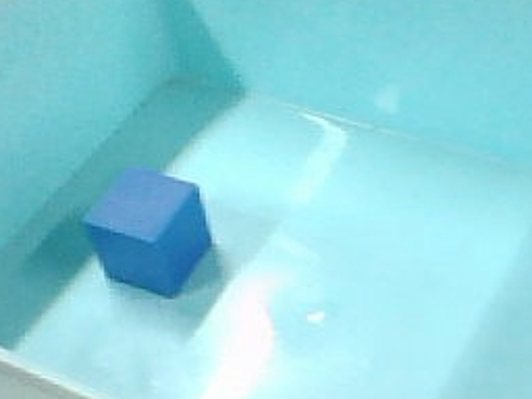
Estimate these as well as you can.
Centring the small blue cube at [146, 225] horizontally in the photo means moving it to the right.
To bring the light turquoise rectangular plastic tub at [524, 190] to the horizontal middle of the image, push it to the left.
